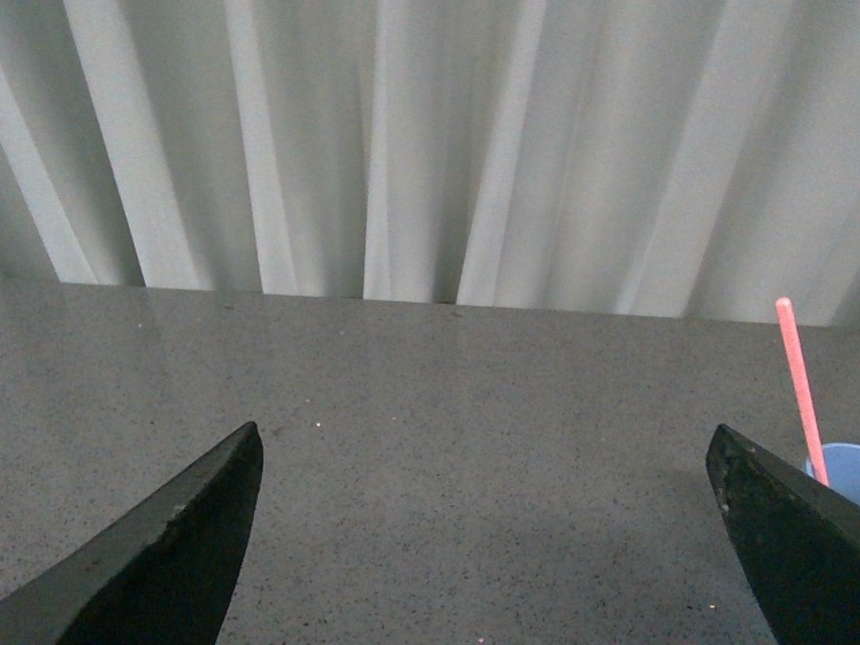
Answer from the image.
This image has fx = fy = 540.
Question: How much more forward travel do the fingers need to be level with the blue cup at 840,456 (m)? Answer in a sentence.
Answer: Counting only the direction the gripper points, the blue cup at 840,456 is ahead of the jaw tips by 0.173 meters.

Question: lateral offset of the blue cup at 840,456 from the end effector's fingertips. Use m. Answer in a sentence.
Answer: The left-right offset of the blue cup at 840,456 with respect to the end effector is 0.251 meters to the right.

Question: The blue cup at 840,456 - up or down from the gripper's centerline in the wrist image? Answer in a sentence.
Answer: In this camera frame, the fingers aim at the blue cup at 840,456 once they move down.

